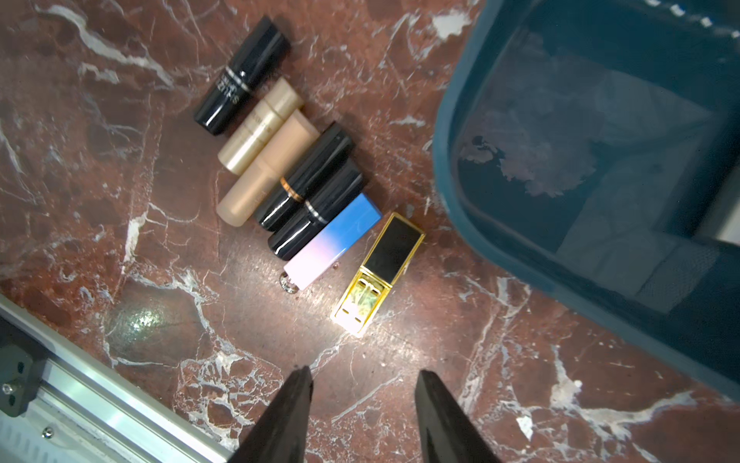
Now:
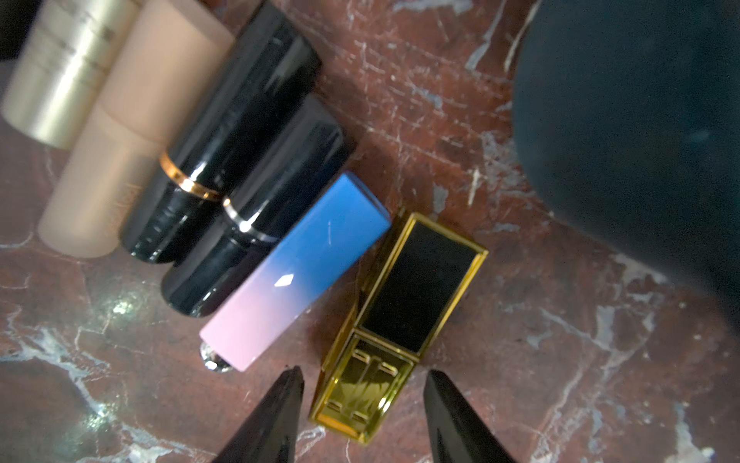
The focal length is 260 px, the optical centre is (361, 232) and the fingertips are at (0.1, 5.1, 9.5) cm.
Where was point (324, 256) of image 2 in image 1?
[349, 230]
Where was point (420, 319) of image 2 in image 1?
[393, 265]
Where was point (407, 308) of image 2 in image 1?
[387, 259]
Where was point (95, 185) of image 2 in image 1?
[248, 190]
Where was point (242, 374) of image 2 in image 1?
[297, 302]
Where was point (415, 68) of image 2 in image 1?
[398, 148]
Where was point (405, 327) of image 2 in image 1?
[385, 268]
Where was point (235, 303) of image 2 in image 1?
[303, 253]
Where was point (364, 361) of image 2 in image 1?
[363, 285]
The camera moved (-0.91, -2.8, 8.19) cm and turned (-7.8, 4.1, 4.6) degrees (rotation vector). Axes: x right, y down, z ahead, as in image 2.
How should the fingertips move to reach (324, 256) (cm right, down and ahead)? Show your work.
Match in image 1: (349, 230)
Lens distortion: small
Corrected for the turn = (349, 230) rotated by (7.8, -4.1, -4.6) degrees = (328, 196)
Disparity in y = 196 - 256 = -60 px
Pixels from centre = 196 - 232 = -36 px
Depth = (focal length * move down - pixels from centre * move ahead) / disparity = (260 * (-2.8) - (-36) * 8.19) / (-60) = (-728 - (-294.84)) / (-60) = -433.16 / (-60) = 7.2 cm
Right of the camera = (x - centre x) * depth / focal length = (324 - 361) * 7.2 / 260 = -1.0 cm
Down from the camera = (y - centre y) * depth / focal length = (256 - 232) * 7.2 / 260 = 0.7 cm
From the fingertips = (right, down, depth) - fingertips = (-1.0, 0.7, 7.2) - (0.1, 5.1, 9.5) = (-1.1, -4.4, -2.3) cm
Would the fingertips close on that exact spot? no
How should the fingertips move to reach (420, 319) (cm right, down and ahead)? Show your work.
Match in image 1: (393, 265)
Lens distortion: small
Corrected for the turn = (393, 265) rotated by (7.8, -4.1, -4.6) degrees = (375, 227)
Disparity in y = 227 - 319 = -92 px
Pixels from centre = 227 - 232 = -5 px
Depth = (focal length * move down - pixels from centre * move ahead) / disparity = (260 * (-2.8) - (-5) * 8.19) / (-92) = (-728 - (-40.95)) / (-92) = -687.05 / (-92) = 7.5 cm
Right of the camera: about 1.7 cm
Down from the camera: about 2.3 cm
From the fingertips = (right, down, depth) - fingertips = (1.7, 2.3, 7.5) - (0.1, 5.1, 9.5) = (1.6, -2.8, -2.0) cm
Would the fingertips close on that exact spot? no
